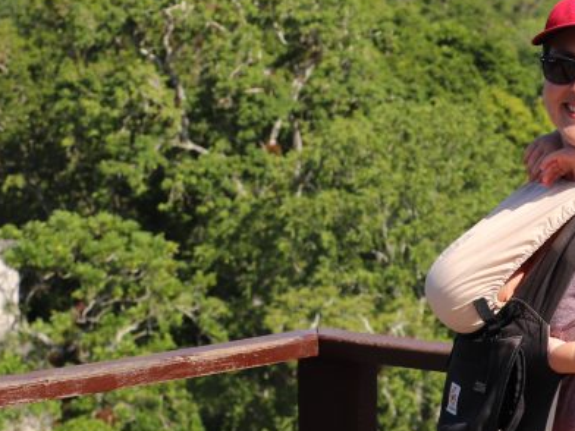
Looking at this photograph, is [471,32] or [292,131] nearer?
[292,131]

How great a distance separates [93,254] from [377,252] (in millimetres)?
3081

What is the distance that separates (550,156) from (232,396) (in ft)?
43.6

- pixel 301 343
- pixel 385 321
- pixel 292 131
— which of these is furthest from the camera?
pixel 292 131

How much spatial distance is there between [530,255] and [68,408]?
1487cm

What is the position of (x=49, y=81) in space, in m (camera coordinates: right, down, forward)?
(-3.69, -2.08, 26.44)

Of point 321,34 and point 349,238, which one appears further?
point 321,34

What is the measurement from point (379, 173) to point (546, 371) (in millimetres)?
16069

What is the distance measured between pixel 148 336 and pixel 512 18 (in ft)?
85.0

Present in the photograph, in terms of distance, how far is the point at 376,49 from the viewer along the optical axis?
87.3 ft

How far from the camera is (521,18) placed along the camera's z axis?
4275cm

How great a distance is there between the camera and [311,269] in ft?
59.1

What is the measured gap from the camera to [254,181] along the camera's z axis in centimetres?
2215

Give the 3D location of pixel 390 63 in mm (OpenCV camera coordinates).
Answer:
(1746, -2561, 28846)

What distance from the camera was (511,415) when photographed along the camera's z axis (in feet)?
7.37

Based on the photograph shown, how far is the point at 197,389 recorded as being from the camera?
632 inches

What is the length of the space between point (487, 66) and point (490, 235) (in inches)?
1137

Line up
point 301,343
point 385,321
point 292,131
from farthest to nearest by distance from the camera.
point 292,131, point 385,321, point 301,343

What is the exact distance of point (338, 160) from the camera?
1914 centimetres

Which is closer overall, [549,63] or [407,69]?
[549,63]

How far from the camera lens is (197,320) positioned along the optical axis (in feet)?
61.2

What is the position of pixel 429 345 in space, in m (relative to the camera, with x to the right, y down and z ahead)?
(0.24, 0.22, 2.96)

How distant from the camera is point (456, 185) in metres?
18.9
